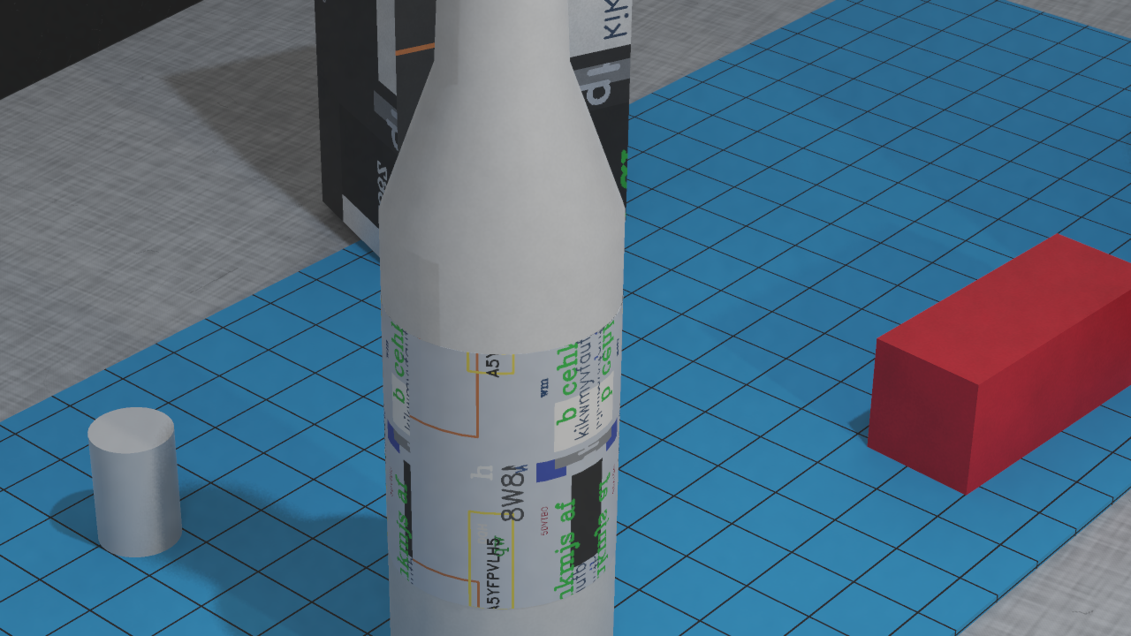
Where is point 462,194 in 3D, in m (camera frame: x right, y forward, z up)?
(-0.024, 0.574, 0.029)

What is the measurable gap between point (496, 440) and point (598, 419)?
2.8cm

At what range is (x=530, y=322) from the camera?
58.4 centimetres

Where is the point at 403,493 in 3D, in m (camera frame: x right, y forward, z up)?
(-0.041, 0.622, -0.044)

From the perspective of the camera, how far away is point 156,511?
70.4cm

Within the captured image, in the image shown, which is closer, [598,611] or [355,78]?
[598,611]

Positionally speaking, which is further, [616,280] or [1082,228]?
[1082,228]

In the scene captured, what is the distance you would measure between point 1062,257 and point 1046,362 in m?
0.054

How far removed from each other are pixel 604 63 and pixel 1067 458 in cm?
21.4

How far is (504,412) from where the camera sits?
0.595 meters

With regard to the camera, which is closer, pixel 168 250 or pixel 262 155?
pixel 168 250

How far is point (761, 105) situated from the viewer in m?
0.977

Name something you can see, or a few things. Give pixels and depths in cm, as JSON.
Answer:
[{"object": "block", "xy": [1003, 364], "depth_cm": 73.3}]

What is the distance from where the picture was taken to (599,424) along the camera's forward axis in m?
0.612

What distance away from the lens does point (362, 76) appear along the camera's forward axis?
32.99 inches

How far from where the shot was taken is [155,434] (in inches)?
27.57

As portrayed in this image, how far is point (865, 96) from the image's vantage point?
985 millimetres

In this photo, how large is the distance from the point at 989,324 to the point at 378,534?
0.196m
